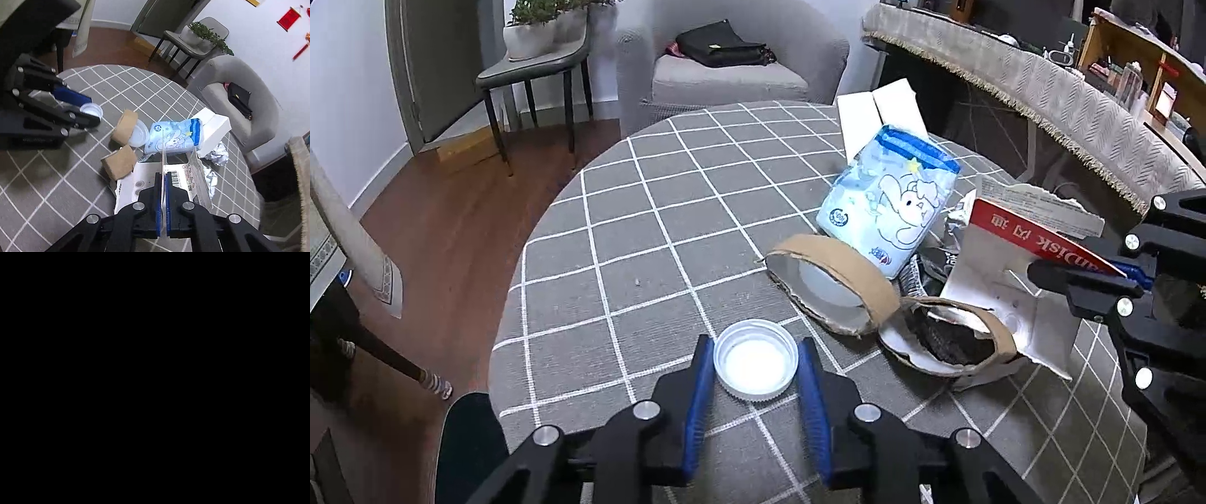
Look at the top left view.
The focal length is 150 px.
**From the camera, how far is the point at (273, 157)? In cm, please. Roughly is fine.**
Looks like 115 centimetres.

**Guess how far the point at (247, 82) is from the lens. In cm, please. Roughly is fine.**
It's 119 centimetres away.

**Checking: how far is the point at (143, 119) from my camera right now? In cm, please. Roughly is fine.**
Looks like 24 centimetres.

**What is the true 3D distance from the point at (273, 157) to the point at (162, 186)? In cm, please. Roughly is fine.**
Around 161 centimetres.

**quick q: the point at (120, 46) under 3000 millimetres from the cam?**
yes

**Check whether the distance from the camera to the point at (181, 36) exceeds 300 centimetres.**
no

